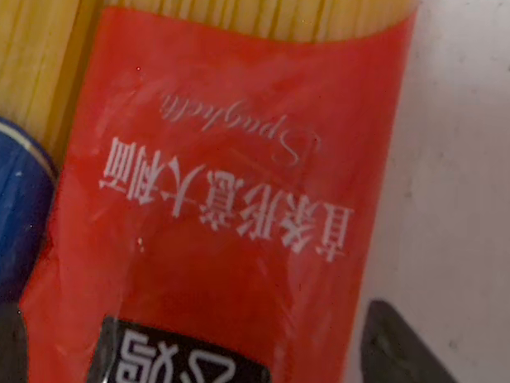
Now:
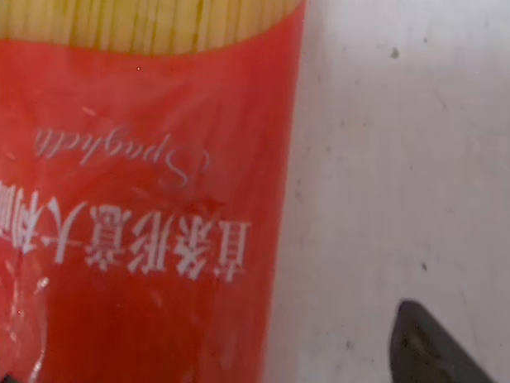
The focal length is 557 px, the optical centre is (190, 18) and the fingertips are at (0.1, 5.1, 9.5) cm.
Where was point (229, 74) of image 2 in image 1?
[345, 67]
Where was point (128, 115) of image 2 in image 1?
[247, 92]
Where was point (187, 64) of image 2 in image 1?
[305, 53]
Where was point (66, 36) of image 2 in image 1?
[192, 14]
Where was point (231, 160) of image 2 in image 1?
[340, 148]
